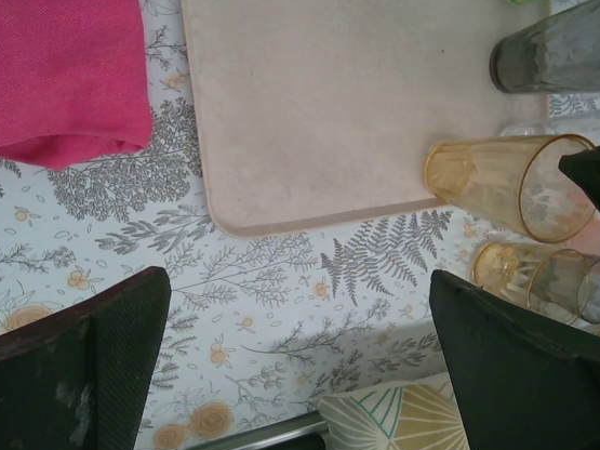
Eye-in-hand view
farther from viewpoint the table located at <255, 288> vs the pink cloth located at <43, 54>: The table.
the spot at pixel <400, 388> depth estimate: 0.39 metres.
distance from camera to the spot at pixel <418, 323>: 0.47 metres.
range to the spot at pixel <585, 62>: 0.34 metres.
